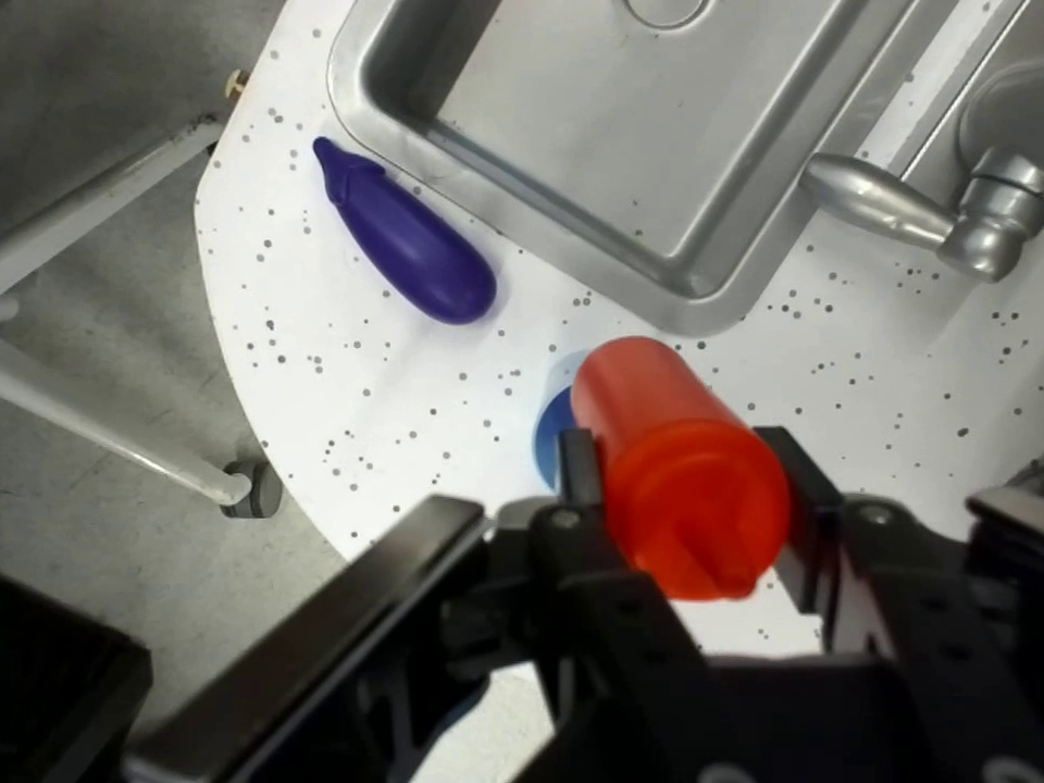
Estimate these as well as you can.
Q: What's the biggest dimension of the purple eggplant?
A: 7.9 centimetres.
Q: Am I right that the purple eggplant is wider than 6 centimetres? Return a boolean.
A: False
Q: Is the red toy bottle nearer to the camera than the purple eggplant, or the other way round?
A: The red toy bottle.
